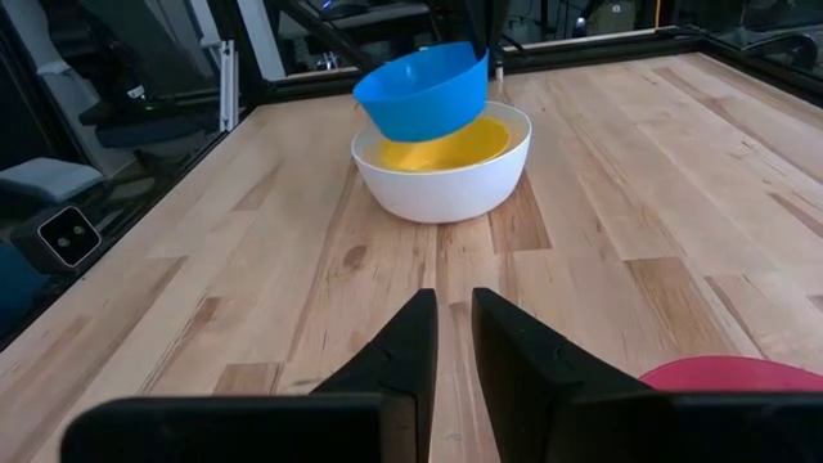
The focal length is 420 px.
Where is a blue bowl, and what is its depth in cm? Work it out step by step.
Position in the image: (421, 97)
Edge pixels: (368, 114), (486, 74)
Size in the image = √((486 − 368)² + (114 − 74)²) = 125 px
Real size ≈ 9.9 cm
Distance = focal length × real size / size in the image = 420 × 9.9 / 125 = 33.3 cm
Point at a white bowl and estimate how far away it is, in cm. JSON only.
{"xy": [441, 197], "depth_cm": 32.3}
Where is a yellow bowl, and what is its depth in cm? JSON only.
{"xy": [476, 143], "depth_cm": 40.5}
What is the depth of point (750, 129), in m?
0.42
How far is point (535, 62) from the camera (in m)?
0.67
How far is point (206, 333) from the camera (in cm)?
28.8
